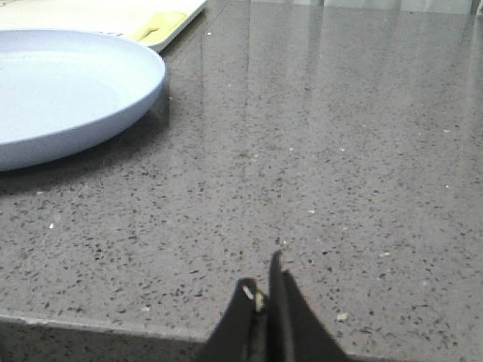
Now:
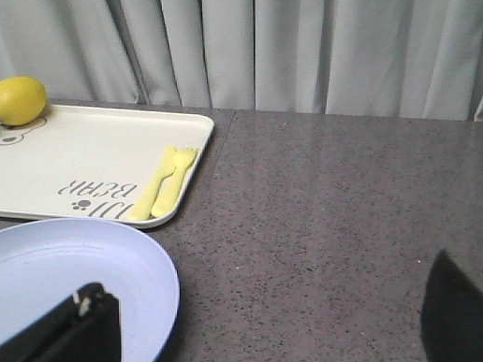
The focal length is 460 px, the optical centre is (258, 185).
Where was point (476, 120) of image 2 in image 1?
[479, 14]
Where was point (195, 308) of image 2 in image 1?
[182, 107]
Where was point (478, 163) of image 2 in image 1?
out of view
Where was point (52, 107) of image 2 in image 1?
out of view
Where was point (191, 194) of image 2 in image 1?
[181, 43]
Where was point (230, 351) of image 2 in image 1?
[220, 132]
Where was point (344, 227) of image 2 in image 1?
[344, 67]
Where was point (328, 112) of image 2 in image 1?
[326, 4]
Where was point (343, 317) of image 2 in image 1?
[343, 116]
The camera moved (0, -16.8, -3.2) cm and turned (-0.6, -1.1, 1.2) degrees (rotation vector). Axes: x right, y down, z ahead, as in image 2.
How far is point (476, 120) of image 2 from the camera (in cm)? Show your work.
In image 1: (479, 14)
Lens distortion: small
Without the rotation = (479, 14) rotated by (0.6, 1.1, -1.2) degrees = (487, 2)
Disparity in y = 2 - 120 = -118 px
Pixels from centre = 2 - 185 = -183 px
Depth = (focal length * move down - pixels from centre * move ahead) / disparity = (460 * (-16.8) - (-183) * (-3.2)) / (-118) = (-7728 - 585.6) / (-118) = -8313.6 / (-118) = 70.5 cm
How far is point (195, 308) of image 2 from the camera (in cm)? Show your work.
In image 1: (182, 107)
Lens distortion: small
Without the rotation = (182, 107) rotated by (0.6, 1.1, -1.2) degrees = (189, 104)
Disparity in y = 104 - 308 = -204 px
Pixels from centre = 104 - 185 = -81 px
Depth = (focal length * move down - pixels from centre * move ahead) / disparity = (460 * (-16.8) - (-81) * (-3.2)) / (-204) = (-7728 - 259.2) / (-204) = -7987.2 / (-204) = 39.2 cm
